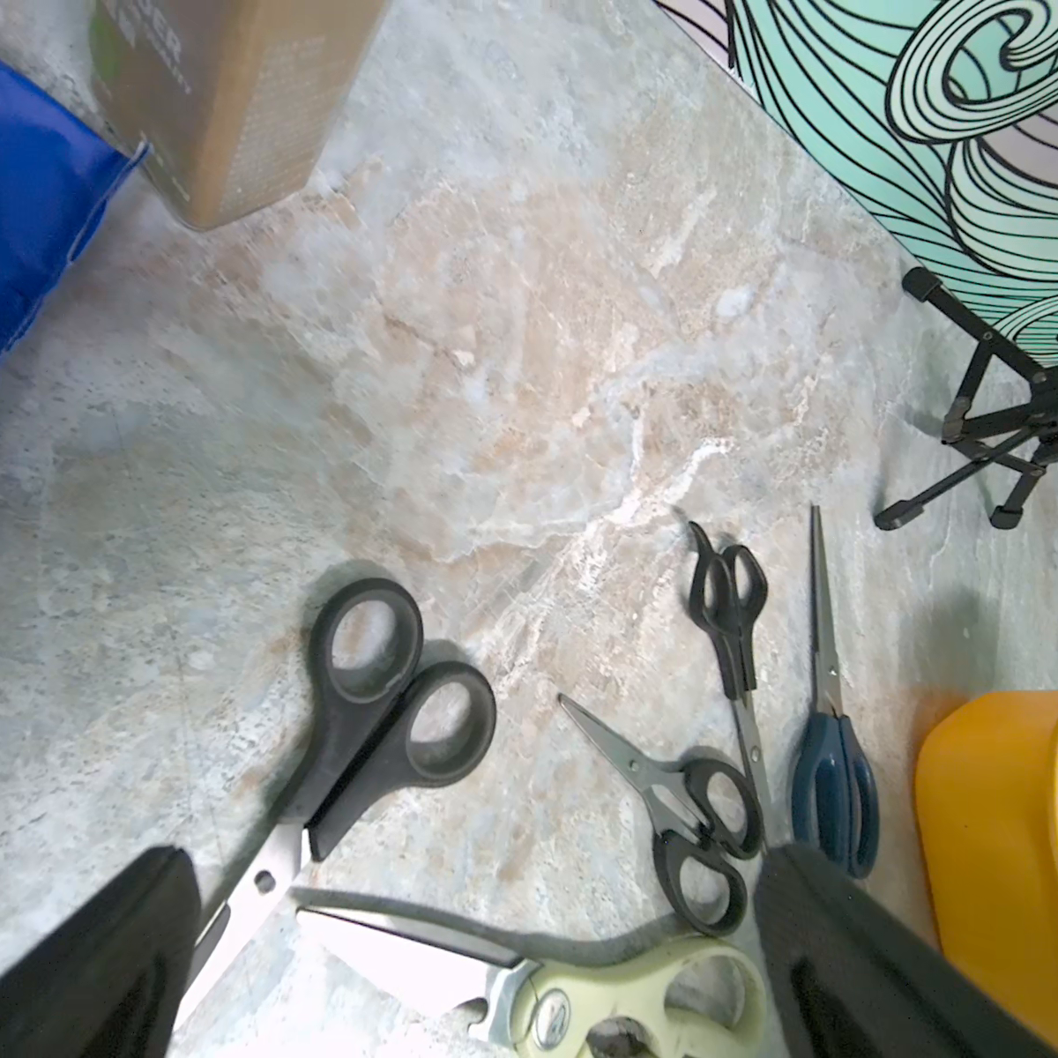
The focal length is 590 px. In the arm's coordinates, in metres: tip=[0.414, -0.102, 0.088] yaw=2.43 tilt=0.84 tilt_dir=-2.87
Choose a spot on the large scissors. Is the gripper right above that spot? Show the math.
Large scissors: pixel (368, 758)
Going straight down, the gripper lands at: (331, 796)
Gap right in the image ~ 0.010 m
Gap up in the image ~ 0.008 m
Image right, in the arm's axes = (cos(yaw), sin(yaw)) = (cos(2.43), sin(2.43)) = (-0.757, 0.653)
Image up, in the arm's axes = (-sin(yaw), cos(yaw)) = (-0.653, -0.757)
Move = gap right * image right + gap up * image up = 0.010 * (-0.757, 0.653) + 0.008 * (-0.653, -0.757) = (-0.013, 0.000) m
New position = tip + move = (0.414, -0.102) + (-0.013, 0.000) = (0.401, -0.102) m
Length of the move = sqrt((-0.013)**2 + 0.000**2) = 0.013 m
Lined up (within 0.02 m)? 0.013 < 0.02, so yes
